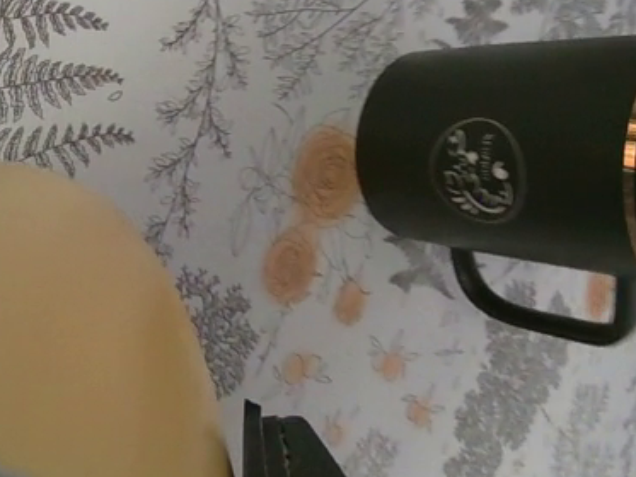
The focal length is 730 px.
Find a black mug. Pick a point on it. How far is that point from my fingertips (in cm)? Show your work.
Where the fingertips would meet: pixel (224, 459), depth ~ 9.5 cm
Black mug: pixel (549, 149), depth ~ 23.3 cm
Forward = object depth - fingertip depth = 23.3 - 9.5 = 13.8 cm
Right of the fingertips ~ 10.7 cm
Down from the fingertips ~ -5.0 cm
Total distance = sqrt(forward**2 + right**2 + down**2) = sqrt(13.8**2 + 10.7**2 + (-5.0)**2) = 18.2 cm
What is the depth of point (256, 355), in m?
0.286
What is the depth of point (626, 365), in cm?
46.8
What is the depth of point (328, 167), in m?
0.299
